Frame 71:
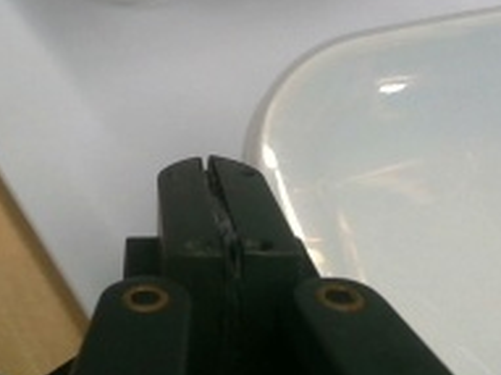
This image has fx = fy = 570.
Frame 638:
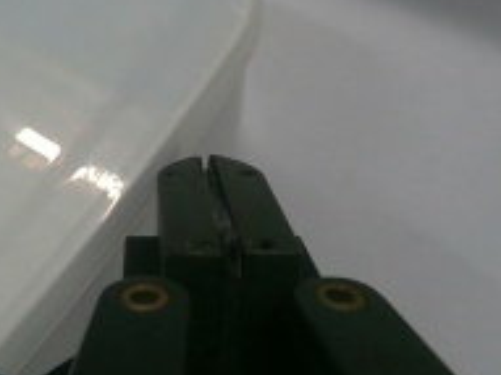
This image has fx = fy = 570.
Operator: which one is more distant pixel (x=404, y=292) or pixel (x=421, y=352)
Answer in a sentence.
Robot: Pixel (x=404, y=292), it's more distant.
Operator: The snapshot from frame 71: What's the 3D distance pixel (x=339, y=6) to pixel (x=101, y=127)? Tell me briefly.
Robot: About 3.6in, straight-line.
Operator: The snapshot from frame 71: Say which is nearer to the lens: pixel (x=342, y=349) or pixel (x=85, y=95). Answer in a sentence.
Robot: Pixel (x=342, y=349) is nearer.
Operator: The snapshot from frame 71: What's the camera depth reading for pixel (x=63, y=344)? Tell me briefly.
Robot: Roughly 6.4in from the viewpoint.
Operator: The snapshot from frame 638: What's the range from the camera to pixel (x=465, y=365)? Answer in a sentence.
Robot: It's roughly 5.8in from the lens.
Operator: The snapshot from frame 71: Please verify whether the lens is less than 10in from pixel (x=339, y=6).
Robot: Yes.
